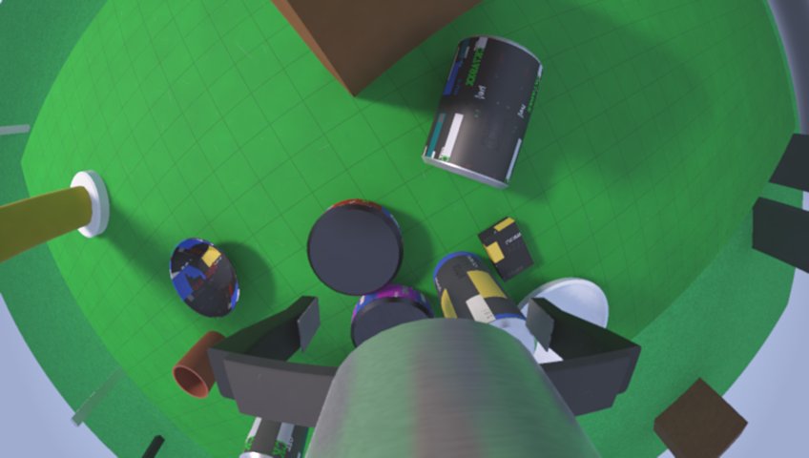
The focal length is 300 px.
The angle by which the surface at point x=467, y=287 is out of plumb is 0 deg.
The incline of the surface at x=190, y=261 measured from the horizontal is 48 deg.
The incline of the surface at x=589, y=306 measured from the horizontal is 41 deg.
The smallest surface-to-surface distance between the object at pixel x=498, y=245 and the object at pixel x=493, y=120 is 0.041 m.
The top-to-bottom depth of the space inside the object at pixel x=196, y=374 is 0.068 m.
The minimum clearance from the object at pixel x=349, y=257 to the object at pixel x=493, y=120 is 0.054 m.
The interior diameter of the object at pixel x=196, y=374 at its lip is 0.043 m.
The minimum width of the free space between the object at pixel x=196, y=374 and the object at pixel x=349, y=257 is 0.170 m.
